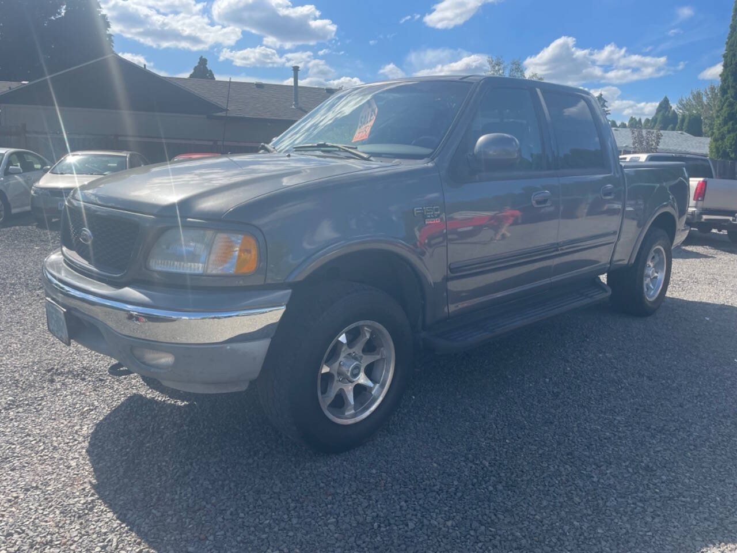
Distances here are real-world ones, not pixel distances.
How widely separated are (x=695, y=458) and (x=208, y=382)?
2.53 m

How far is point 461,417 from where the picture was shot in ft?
11.7

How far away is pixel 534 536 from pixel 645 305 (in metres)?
3.76

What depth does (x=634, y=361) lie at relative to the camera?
15.1ft

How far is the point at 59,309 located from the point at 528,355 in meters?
3.22

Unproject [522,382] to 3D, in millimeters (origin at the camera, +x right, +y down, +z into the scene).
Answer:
(1044, 720, 4098)

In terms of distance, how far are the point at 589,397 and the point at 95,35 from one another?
4537 centimetres

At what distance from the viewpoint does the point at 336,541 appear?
2.46m

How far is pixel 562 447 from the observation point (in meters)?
3.24

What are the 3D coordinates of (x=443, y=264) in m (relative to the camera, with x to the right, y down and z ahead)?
(0.42, -0.07, 3.44)

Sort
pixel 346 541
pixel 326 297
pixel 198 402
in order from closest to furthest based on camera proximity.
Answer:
1. pixel 346 541
2. pixel 326 297
3. pixel 198 402

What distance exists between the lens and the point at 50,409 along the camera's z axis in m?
3.51

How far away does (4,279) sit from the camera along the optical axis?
6.89 m

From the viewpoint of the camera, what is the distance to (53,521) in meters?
2.53

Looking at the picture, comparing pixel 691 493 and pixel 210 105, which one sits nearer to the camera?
pixel 691 493

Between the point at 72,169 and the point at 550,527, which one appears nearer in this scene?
the point at 550,527

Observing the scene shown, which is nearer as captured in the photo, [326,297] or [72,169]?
[326,297]

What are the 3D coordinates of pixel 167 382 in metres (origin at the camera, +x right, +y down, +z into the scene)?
(-0.92, 0.48, 2.76)

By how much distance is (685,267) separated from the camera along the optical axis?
8.98 metres

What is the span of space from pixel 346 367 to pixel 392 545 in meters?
0.92

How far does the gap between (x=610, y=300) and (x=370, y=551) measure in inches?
175

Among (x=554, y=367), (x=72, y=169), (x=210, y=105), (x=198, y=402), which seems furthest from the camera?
(x=210, y=105)

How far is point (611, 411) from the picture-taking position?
371cm
